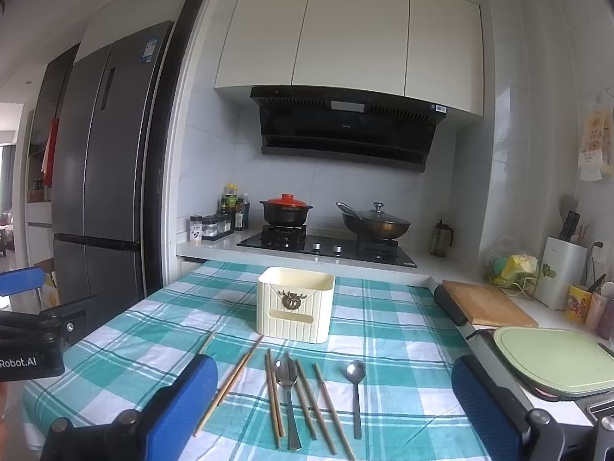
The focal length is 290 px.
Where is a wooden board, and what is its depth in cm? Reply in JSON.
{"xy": [485, 305], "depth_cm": 71.5}
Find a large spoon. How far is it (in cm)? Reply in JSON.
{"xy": [285, 366], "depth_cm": 48.0}
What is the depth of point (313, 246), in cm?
117.9
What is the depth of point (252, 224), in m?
1.605
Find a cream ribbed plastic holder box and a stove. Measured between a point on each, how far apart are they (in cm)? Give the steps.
Cream ribbed plastic holder box: pixel (295, 301), depth ≈ 57.7 cm
Stove: pixel (295, 240), depth ≈ 127.8 cm
Difference across the image ≈ 22.1 cm
Depth difference = 127.8 − 57.7 = 70.1 cm
Straight-line distance = √(difference across the image² + depth difference²) = √(22.1² + 70.1²) = 73.5 cm
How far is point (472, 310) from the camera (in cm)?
66.6
